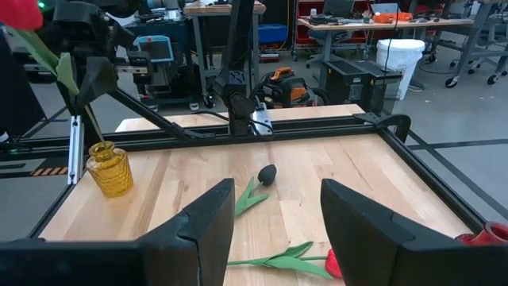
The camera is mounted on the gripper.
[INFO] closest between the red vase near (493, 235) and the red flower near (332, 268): red vase
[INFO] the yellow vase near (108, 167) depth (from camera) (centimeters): 47.8
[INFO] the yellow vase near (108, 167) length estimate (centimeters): 10.7
